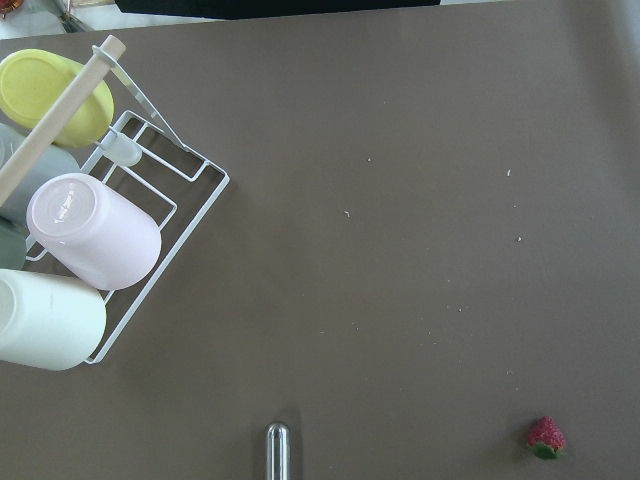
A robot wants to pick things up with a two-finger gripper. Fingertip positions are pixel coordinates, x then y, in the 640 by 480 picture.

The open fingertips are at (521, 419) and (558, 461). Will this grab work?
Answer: Yes

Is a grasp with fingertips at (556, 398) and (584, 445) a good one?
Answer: No

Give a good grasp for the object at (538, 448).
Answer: [[525, 417], [560, 458]]

